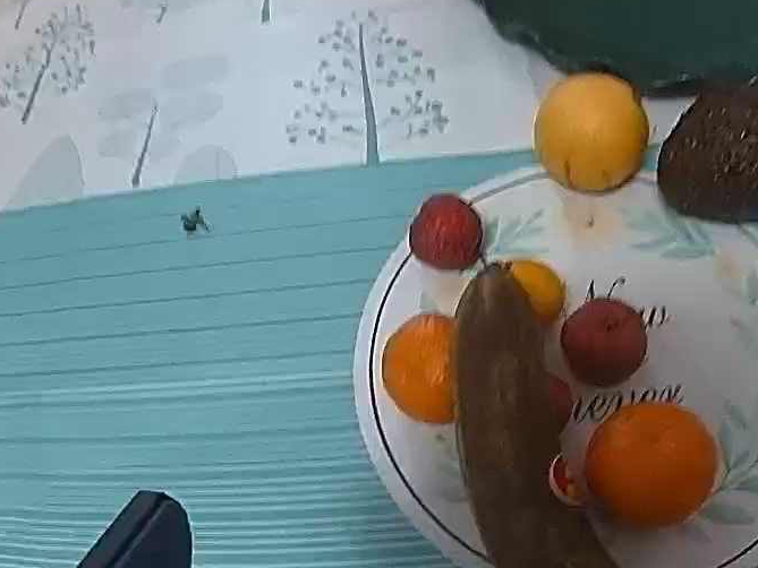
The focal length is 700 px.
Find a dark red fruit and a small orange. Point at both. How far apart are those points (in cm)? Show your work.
Dark red fruit: at (602, 340), depth: about 25.5 cm
Small orange: at (418, 368), depth: about 24.7 cm
Difference in the image plane: about 6.8 cm
Depth difference = 25.5 - 24.7 = 0.8 cm
Straight-line distance = sqrt(difference in the image plane^2 + depth difference^2) = sqrt(6.8^2 + 0.8^2) = 6.8 cm
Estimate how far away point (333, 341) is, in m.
0.28
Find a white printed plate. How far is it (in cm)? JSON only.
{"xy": [749, 282], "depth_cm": 30.0}
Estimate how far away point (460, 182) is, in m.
0.33
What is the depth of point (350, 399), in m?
0.27
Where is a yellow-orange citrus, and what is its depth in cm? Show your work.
Position in the image: (590, 131)
Opposite edges: (531, 133), (649, 133)
Span in the image = 649 - 531 = 118 px
Real span: about 5.3 cm
Depth = focal length * real span / span in the image = 700 * 5.3 / 118 = 31.4 cm
